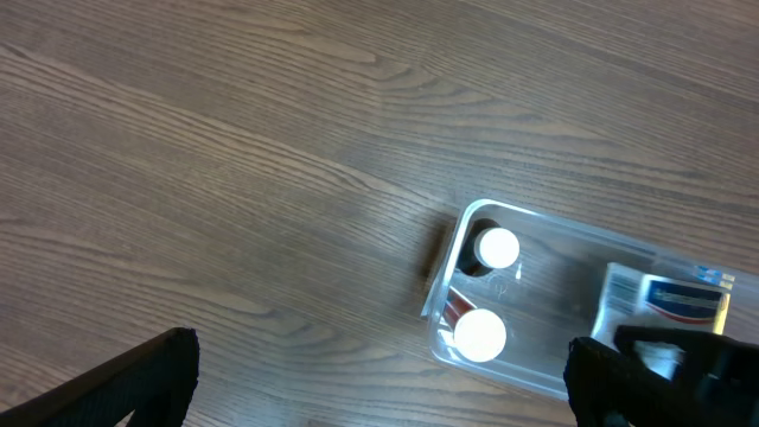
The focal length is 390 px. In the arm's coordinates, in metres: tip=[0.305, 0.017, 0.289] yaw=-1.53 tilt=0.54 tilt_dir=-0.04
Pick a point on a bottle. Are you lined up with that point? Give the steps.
Bottle: pixel (491, 242)
Spot straight below the gripper: (366, 271)
Error right in the picture ≈ 0.089 m
Error up in the picture ≈ 0.028 m
Picture right, in the arm's axes = (cos(yaw), sin(yaw)) = (cos(-1.53), sin(-1.53)) = (0.041, -0.999)
Picture up, in the arm's axes = (-sin(yaw), cos(yaw)) = (0.999, 0.041)
Move = error right × picture right + error up × picture up = 0.089 × (0.041, -0.999) + 0.028 × (0.999, 0.041) = (0.032, -0.088) m
New position = tip + move = (0.305, 0.017) + (0.032, -0.088) = (0.337, -0.071) m
Length of the move = √(0.032² + (-0.088)²) = 0.094 m
Lined up (within 0.02 m)? 0.094 ≥ 0.02, so no
